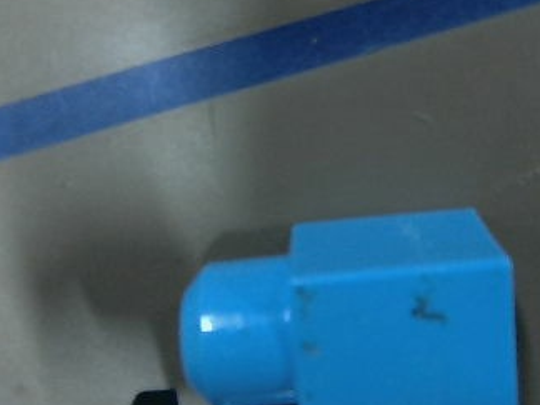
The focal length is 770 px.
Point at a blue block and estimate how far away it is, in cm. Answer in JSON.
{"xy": [374, 334], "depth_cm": 13.2}
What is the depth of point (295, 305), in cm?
13.0
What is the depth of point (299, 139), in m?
0.158
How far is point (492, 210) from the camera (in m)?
0.164
